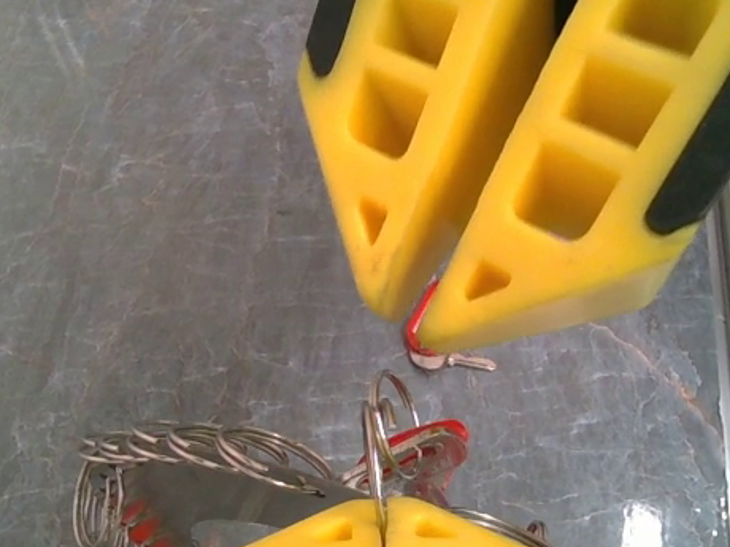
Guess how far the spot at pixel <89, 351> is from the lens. 0.282 m
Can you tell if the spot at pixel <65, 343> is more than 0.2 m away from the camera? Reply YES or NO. YES
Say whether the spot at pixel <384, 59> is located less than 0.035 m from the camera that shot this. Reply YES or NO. NO
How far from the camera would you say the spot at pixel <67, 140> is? 0.378 m
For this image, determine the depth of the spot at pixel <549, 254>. 0.079 m
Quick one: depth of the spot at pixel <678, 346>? 0.295 m
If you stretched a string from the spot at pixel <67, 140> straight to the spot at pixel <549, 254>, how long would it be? 0.369 m
